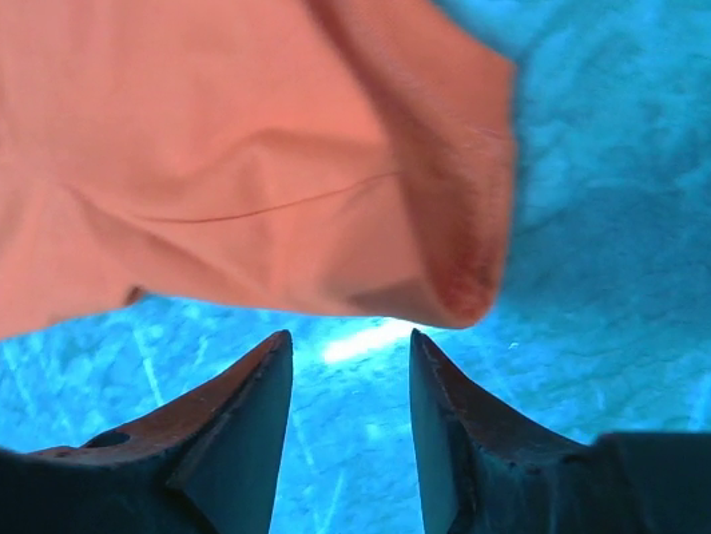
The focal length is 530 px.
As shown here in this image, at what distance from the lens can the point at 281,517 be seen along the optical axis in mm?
241

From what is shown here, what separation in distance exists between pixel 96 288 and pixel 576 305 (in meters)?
0.184

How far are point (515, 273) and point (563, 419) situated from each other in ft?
0.171

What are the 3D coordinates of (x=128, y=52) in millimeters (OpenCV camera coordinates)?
(-76, -72, 179)

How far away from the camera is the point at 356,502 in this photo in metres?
0.219

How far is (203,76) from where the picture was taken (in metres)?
0.167

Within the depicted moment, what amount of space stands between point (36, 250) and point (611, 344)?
229mm

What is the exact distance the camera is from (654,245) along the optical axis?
14.1 cm

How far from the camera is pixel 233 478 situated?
0.089 metres

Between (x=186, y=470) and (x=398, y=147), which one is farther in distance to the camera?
(x=398, y=147)

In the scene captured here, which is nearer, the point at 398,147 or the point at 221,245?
the point at 398,147

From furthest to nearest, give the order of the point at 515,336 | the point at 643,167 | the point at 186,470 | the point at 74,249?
the point at 74,249 > the point at 515,336 > the point at 643,167 > the point at 186,470

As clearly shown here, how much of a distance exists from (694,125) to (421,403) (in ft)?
0.316

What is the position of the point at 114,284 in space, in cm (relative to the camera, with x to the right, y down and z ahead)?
(-9.7, 0.7, 21.2)

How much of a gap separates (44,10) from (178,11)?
6.2 centimetres

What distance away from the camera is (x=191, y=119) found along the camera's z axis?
171mm

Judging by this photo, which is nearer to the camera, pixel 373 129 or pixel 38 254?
pixel 373 129

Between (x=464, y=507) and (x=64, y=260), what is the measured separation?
20.9 cm

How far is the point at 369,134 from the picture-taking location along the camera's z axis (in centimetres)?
14.3

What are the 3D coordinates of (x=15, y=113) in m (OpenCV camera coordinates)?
(-0.133, -0.060, 0.207)

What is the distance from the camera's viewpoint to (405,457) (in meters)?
0.200

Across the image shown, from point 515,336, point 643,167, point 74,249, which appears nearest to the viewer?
point 643,167

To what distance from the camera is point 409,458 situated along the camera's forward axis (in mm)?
200
